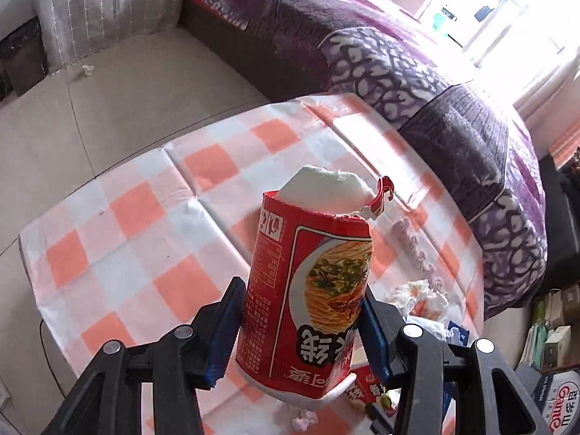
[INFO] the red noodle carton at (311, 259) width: 1.7 in
